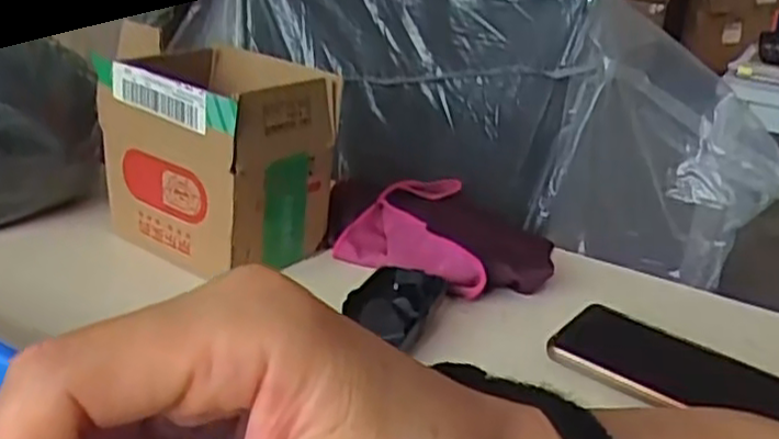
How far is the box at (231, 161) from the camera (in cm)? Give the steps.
Edges: (97, 117), (338, 117)
Actual span ≈ 19.6 cm
Span in the image = 338 − 97 = 241 px
Focal length ≈ 790 px
Depth = focal length × actual span / span in the image = 790 × 19.6 / 241 = 64.2 cm
